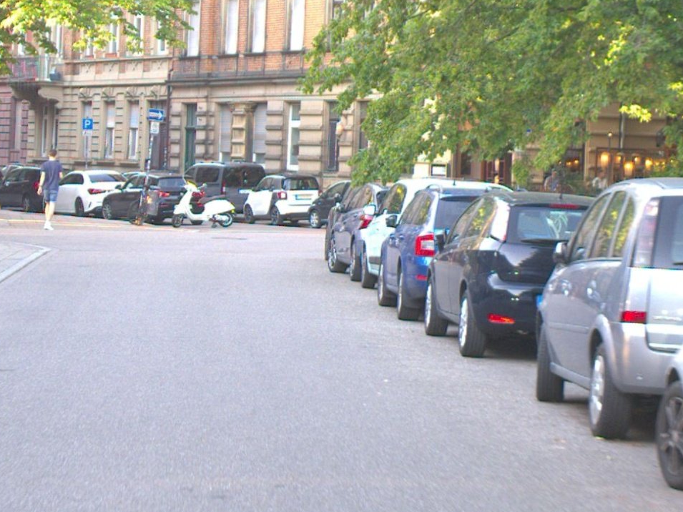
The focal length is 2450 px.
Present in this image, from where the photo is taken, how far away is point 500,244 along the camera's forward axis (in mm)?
21630

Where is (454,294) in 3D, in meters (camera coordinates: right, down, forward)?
(1.12, 0.39, 24.55)

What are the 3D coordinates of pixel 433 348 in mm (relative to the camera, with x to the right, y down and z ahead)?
(850, 847, 22621)

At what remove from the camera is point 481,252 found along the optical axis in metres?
22.3

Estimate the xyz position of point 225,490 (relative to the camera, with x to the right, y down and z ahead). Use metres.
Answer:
(-0.55, 1.11, 11.67)

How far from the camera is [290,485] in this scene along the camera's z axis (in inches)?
469

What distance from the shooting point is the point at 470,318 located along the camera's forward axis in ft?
79.8

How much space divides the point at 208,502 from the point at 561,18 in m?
21.0

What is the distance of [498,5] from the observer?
3462 centimetres

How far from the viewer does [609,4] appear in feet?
113

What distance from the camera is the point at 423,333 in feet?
80.4

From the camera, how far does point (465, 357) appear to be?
2192 cm

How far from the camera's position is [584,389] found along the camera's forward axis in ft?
57.4
